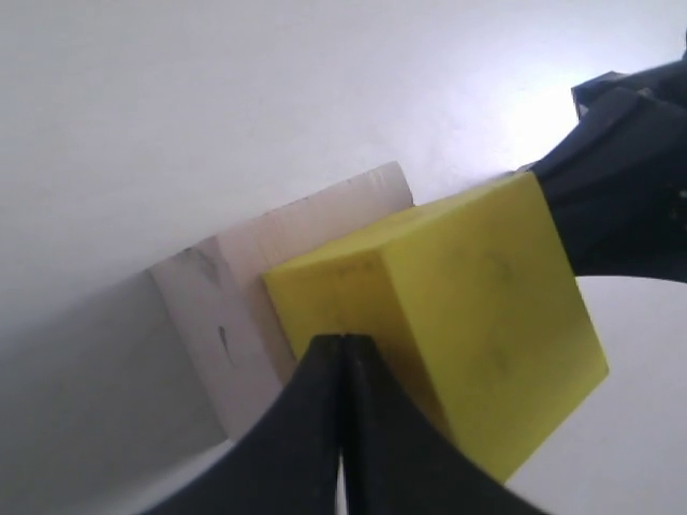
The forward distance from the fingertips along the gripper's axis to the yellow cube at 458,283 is 0.8 cm.
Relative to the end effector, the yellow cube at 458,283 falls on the right.
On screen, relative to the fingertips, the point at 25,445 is lower.
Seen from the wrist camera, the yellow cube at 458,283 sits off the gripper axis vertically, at 1.9 cm up.
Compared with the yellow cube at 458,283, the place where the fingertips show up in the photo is lower.
